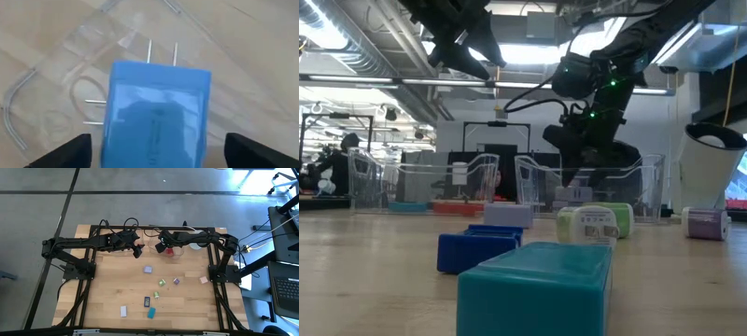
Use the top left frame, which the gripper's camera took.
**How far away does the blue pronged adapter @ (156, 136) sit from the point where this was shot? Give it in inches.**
4.4 inches

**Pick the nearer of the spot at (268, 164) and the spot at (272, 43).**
the spot at (268, 164)

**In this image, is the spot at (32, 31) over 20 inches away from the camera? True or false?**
false

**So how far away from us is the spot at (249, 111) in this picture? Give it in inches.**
6.8 inches

